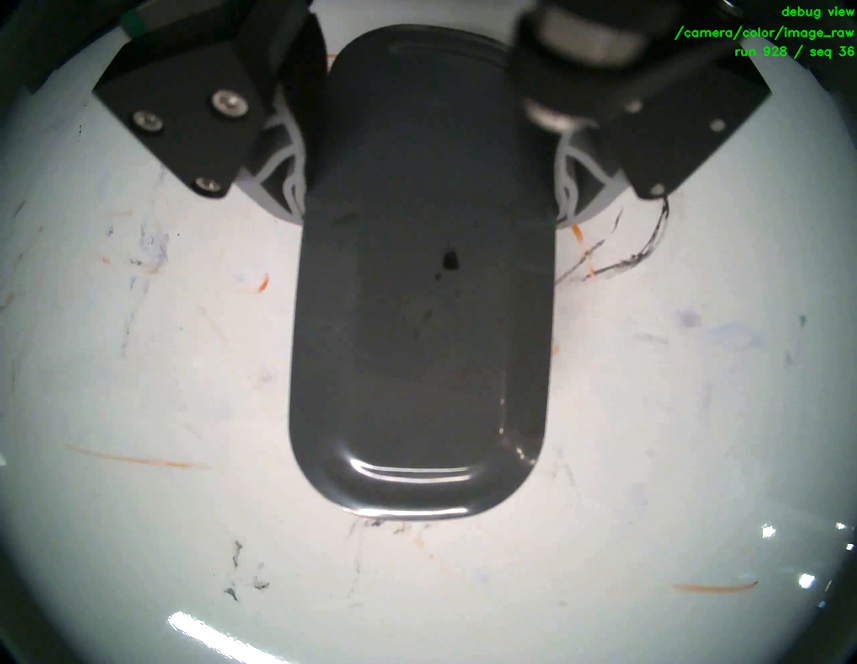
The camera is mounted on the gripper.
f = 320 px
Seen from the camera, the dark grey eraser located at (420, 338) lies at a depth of 84 mm.
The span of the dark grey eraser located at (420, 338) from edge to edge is 70 mm.
